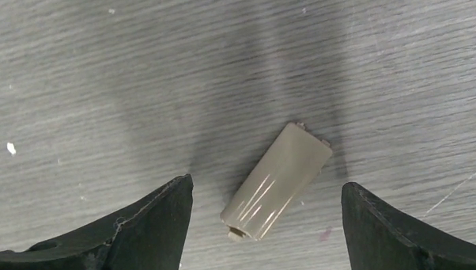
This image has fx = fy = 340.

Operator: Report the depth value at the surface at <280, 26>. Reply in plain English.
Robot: Looking through the camera, the surface at <280, 26> is about 126 mm away.
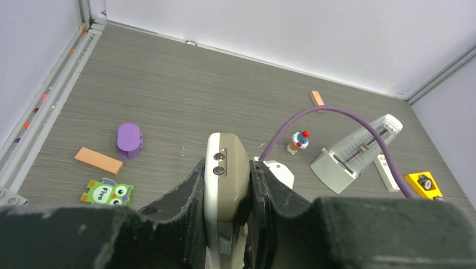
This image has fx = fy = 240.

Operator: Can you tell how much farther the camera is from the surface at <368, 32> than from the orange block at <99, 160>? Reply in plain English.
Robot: How much farther the surface at <368, 32> is than the orange block at <99, 160> from the camera: 331 mm.
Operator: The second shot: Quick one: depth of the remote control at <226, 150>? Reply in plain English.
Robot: The estimated depth of the remote control at <226, 150> from the camera is 115 mm.
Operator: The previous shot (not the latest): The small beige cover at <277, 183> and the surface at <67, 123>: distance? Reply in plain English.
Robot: In the real scene, the small beige cover at <277, 183> and the surface at <67, 123> are separated by 95 mm, point to point.
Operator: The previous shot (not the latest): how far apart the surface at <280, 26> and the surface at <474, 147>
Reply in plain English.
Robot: The distance of the surface at <280, 26> from the surface at <474, 147> is about 97 mm.
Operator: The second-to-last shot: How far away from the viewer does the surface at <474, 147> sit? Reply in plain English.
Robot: The surface at <474, 147> appears at a camera distance of 136 mm.
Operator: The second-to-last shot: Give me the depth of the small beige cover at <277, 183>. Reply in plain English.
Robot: The range from the camera to the small beige cover at <277, 183> is 153 mm.
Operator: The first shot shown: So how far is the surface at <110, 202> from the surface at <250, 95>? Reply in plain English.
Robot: Taking depth into account, the surface at <110, 202> and the surface at <250, 95> are 88 mm apart.
